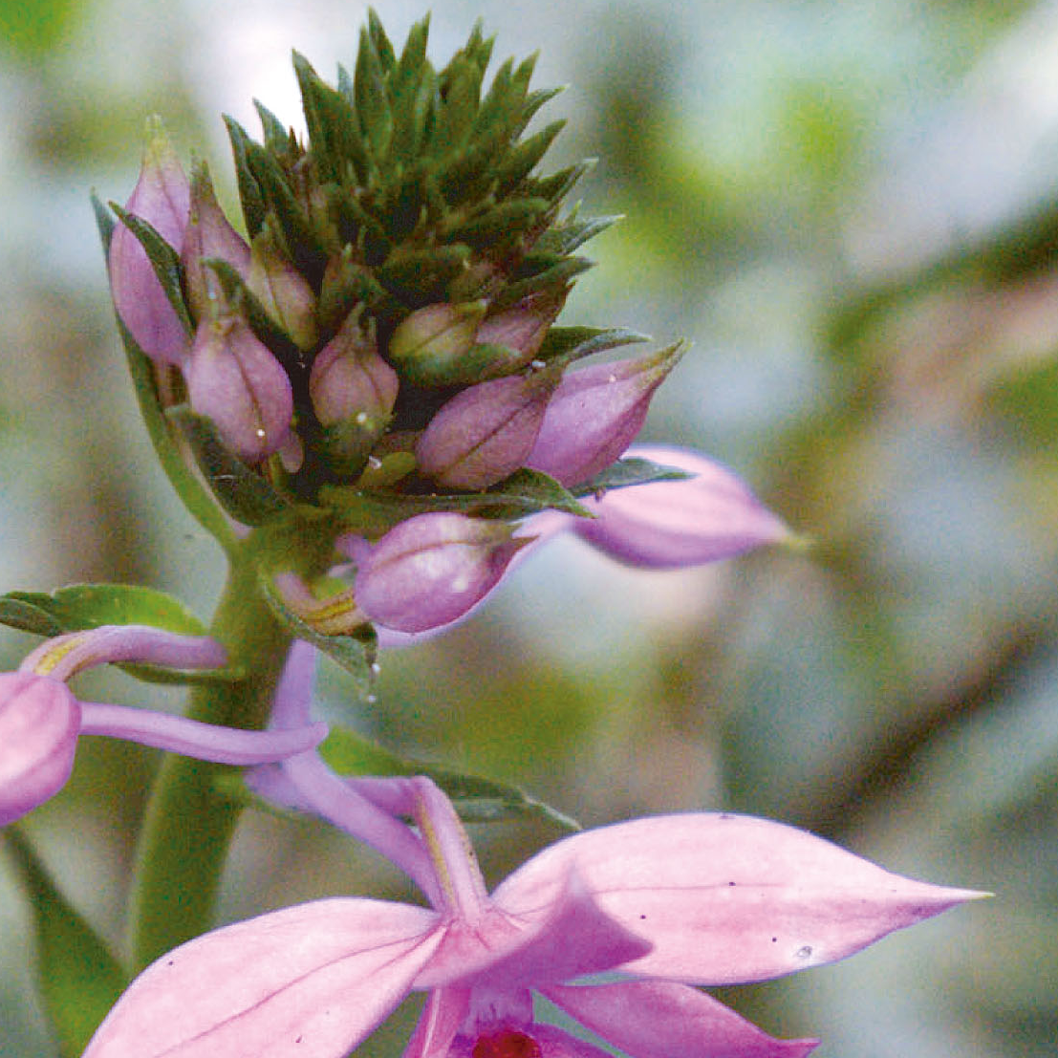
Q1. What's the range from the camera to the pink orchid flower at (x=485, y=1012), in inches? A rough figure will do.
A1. About 4 inches from the camera.

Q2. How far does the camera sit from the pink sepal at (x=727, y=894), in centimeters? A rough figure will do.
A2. It's 11 centimeters away.

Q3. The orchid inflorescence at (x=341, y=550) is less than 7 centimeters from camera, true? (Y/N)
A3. N

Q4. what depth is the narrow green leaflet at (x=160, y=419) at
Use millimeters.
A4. It's roughly 116 millimeters from the lens.

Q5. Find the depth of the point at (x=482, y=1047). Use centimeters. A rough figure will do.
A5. Around 11 centimeters.

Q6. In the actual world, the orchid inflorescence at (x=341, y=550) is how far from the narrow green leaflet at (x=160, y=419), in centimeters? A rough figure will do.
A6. It comes to 1 centimeter.

